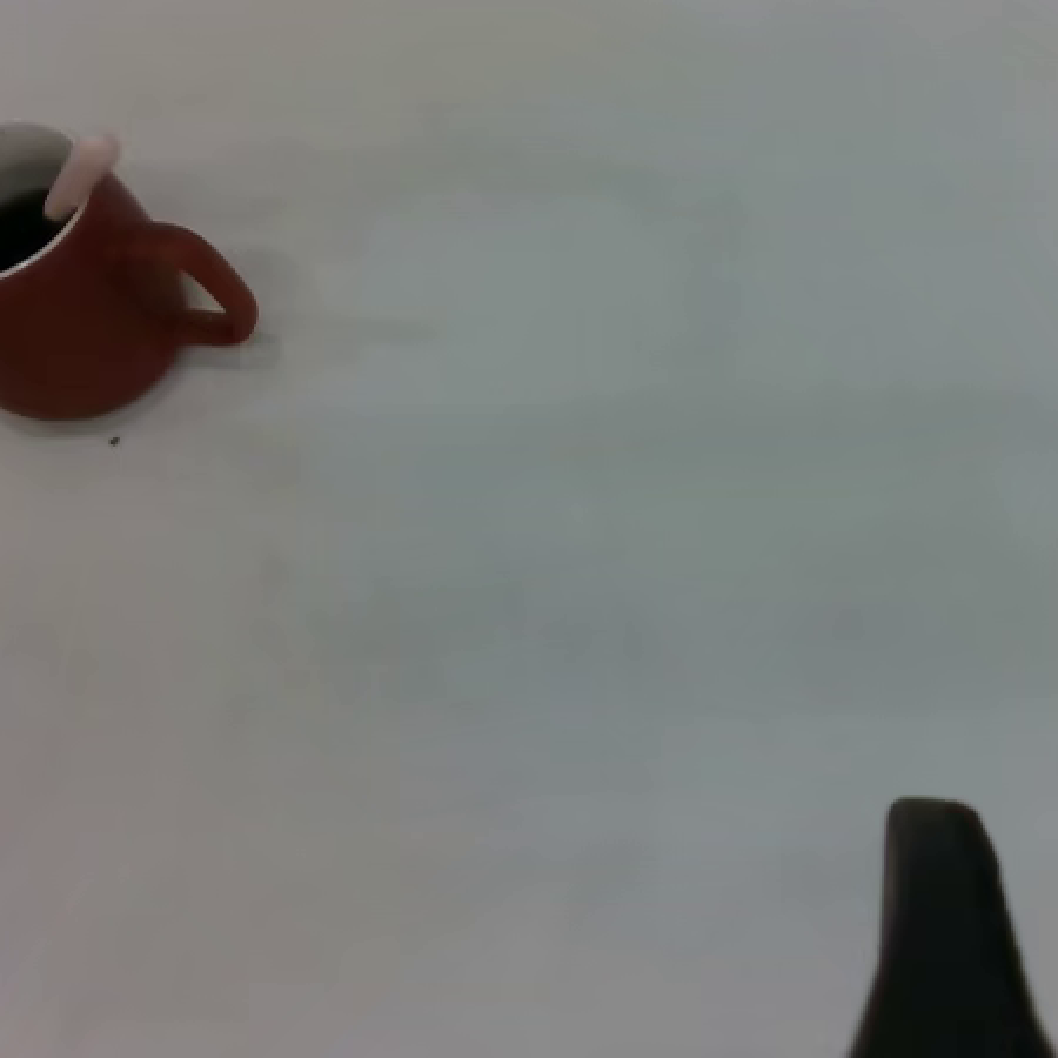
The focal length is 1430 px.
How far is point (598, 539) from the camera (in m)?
0.536
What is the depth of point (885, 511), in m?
0.536
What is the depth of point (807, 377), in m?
0.567
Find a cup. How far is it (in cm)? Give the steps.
Pixel: (67, 318)
Edge pixels: (103, 139), (103, 414)
Size in pixels = 414 - 139 = 275 px
Actual size ≈ 11.0 cm
Distance from the camera = focal length · actual size / size in pixels = 1430 · 11.0 / 275 = 57.2 cm
